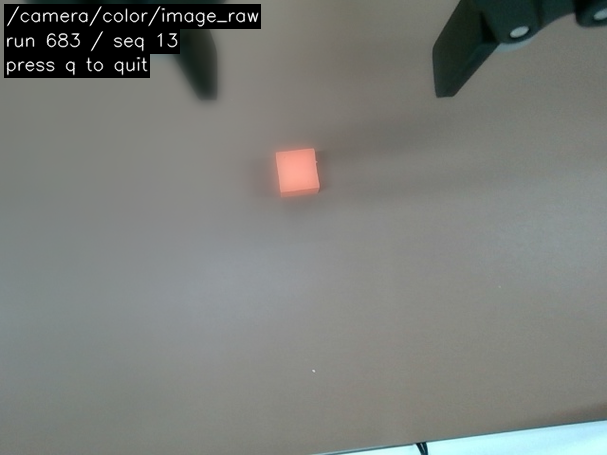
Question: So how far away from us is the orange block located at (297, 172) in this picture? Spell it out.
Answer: Fifty-five centimetres

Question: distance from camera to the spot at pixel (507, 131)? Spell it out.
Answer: Sixty-three centimetres

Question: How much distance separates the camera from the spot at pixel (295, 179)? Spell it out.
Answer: Fifty-five centimetres

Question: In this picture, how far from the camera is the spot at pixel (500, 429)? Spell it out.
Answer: Fifty-nine centimetres

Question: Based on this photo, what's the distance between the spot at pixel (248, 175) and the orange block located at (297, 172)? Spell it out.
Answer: Ten centimetres

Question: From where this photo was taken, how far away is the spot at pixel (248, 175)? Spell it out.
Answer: Sixty-one centimetres

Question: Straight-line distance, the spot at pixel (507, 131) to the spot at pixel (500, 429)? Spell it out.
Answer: Fifty centimetres

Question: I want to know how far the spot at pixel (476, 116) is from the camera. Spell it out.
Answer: Sixty-three centimetres

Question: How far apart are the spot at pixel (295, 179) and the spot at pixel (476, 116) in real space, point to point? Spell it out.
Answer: Thirty-four centimetres

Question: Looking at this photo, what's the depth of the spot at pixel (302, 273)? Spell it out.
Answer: Sixty centimetres

